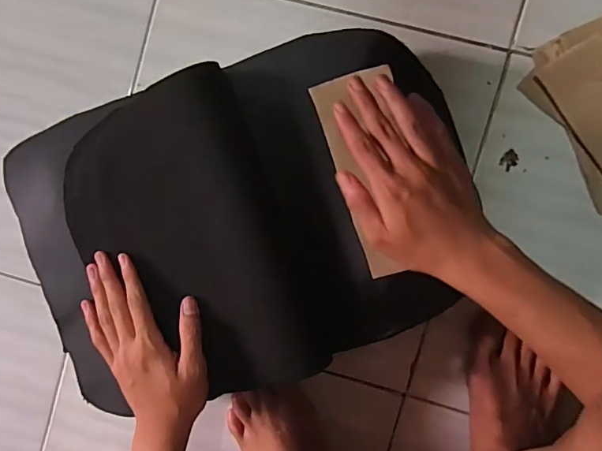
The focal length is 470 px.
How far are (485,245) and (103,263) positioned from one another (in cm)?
33.6

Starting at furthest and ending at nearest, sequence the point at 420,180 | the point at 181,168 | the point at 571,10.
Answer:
1. the point at 571,10
2. the point at 181,168
3. the point at 420,180

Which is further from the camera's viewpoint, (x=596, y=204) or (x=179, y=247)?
(x=596, y=204)

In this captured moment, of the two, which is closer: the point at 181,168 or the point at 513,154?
the point at 181,168

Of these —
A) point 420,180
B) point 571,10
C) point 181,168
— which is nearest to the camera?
point 420,180

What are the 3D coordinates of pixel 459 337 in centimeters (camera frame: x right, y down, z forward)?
(17.5, 12.6, 55.7)

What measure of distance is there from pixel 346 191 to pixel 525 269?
0.152 meters

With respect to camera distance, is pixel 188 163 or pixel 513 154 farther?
pixel 513 154

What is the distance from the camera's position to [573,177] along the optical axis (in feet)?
1.816

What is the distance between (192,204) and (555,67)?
0.409 meters

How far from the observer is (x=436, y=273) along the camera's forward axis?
404mm

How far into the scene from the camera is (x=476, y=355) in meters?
0.541

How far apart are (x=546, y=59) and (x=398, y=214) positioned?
28.3cm

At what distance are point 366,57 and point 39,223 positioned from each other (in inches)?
14.77

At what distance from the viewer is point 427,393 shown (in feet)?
1.836

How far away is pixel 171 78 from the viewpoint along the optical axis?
0.420 m

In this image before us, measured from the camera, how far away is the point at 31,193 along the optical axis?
0.447 meters

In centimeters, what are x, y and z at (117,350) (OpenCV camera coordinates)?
(-17.4, 11.8, 43.0)

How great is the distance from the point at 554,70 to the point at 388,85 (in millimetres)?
234

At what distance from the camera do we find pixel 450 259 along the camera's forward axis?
1.305 feet

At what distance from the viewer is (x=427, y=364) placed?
561 mm

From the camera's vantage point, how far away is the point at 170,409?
0.411m

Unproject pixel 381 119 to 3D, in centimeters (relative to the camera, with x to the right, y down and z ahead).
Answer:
(6.5, -8.9, 40.7)
